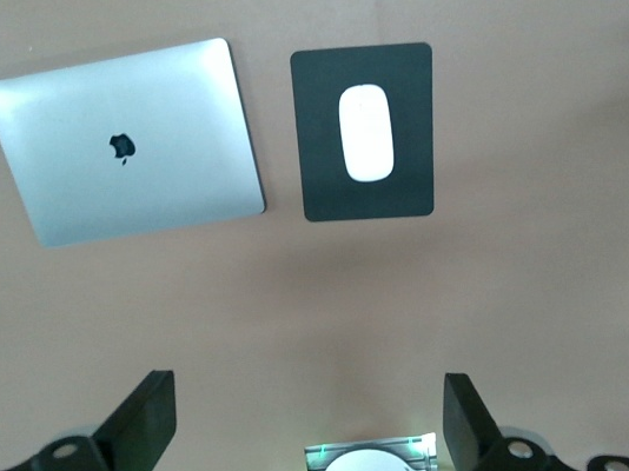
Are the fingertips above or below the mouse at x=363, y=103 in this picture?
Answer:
below
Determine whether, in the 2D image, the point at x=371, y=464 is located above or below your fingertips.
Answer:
below
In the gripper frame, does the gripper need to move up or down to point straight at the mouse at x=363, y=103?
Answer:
up
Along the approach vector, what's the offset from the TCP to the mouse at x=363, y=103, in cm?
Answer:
39.2 centimeters
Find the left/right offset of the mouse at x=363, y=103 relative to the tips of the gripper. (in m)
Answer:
right by 0.038 meters
